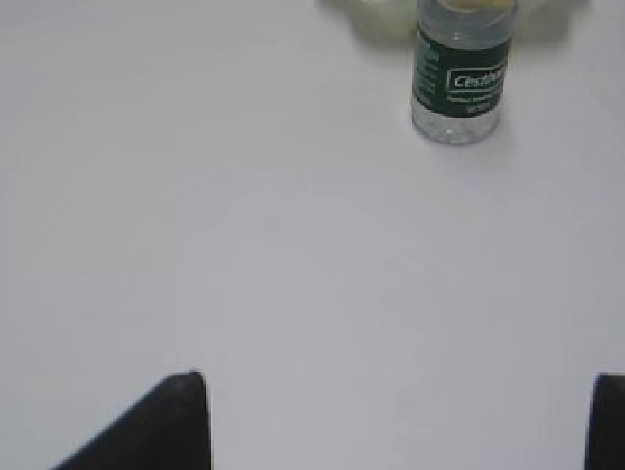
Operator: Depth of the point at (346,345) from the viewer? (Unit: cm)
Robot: 40.0 centimeters.
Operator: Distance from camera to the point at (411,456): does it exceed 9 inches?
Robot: Yes.
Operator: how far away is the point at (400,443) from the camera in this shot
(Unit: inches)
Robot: 14.4 inches.
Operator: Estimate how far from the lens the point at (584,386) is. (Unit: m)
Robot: 0.381 meters.
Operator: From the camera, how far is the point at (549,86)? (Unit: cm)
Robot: 53.5 centimeters.
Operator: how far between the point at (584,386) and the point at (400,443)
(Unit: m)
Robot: 0.098 meters.
